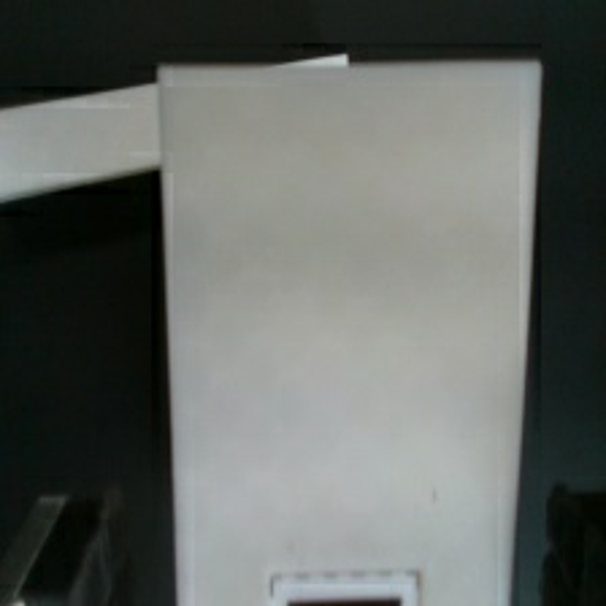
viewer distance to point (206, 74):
6 cm.
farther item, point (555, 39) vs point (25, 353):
Point (555, 39).
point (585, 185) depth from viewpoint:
27 cm.
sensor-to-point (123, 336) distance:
22 cm.
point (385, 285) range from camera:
7 cm.
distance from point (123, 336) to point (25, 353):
5 cm.
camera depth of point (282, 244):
7 cm.
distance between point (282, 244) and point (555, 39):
26 cm.
